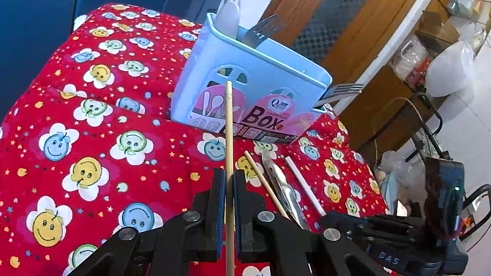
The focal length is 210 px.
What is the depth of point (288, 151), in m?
0.28
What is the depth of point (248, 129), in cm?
25.1
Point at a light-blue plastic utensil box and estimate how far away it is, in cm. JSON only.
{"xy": [278, 86], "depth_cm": 20.9}
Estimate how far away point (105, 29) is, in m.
0.28
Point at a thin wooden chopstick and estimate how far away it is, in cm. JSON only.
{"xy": [253, 164], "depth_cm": 22.8}
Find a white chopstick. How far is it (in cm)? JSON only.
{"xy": [321, 212], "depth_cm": 21.6}
